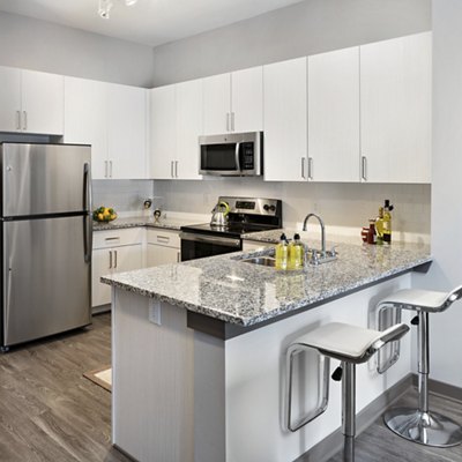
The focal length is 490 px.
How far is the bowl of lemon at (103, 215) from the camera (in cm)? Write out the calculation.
Opposite edges: (92, 215), (117, 215)
Actual size ≈ 24.9 cm
Apparent size = 117 - 92 = 25 px
Distance from the camera = focal length * actual size / apparent size = 490 * 24.9 / 25 = 488.0 cm
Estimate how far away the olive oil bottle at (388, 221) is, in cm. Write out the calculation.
Opposite edges: (388, 199), (385, 241)
Actual size ≈ 31.4 cm
Apparent size = sqrt((388 - 385)^2 + (241 - 199)^2) = 42 px
Distance from the camera = focal length * actual size / apparent size = 490 * 31.4 / 42 = 366.3 cm
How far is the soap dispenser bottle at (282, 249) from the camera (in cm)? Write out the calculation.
Opposite edges: (282, 232), (281, 270)
Actual size ≈ 20.0 cm
Apparent size = sqrt((282 - 281)^2 + (270 - 232)^2) = 38 px
Distance from the camera = focal length * actual size / apparent size = 490 * 20.0 / 38 = 257.9 cm
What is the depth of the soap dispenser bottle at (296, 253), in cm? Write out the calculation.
Opposite edges: (296, 233), (295, 270)
Actual size ≈ 20.0 cm
Apparent size = sqrt((296 - 295)^2 + (270 - 233)^2) = 37 px
Distance from the camera = focal length * actual size / apparent size = 490 * 20.0 / 37 = 264.9 cm
